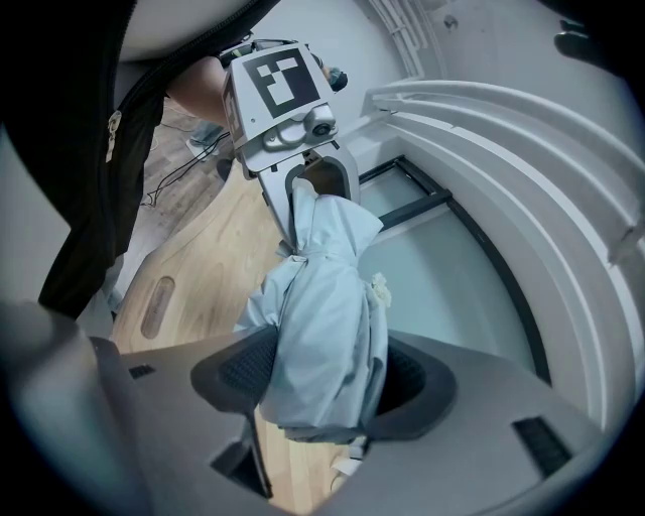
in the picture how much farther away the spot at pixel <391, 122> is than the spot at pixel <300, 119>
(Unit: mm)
1595 mm.
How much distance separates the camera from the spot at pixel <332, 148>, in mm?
154 mm.
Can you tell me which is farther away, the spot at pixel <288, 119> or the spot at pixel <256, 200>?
The spot at pixel <256, 200>.
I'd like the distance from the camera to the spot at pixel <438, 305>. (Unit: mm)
818 mm.
